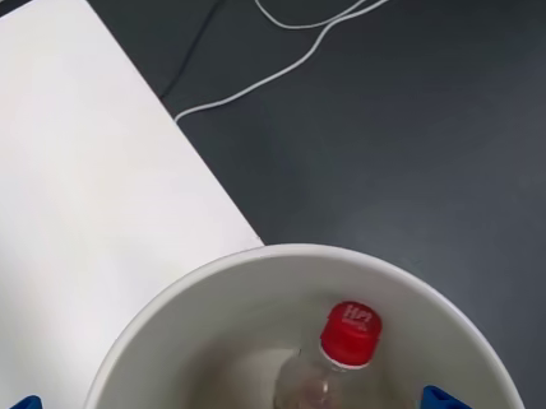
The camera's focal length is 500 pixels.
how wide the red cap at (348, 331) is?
Somewhere near 2.9 cm.
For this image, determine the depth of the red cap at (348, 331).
Somewhere near 27.3 cm.
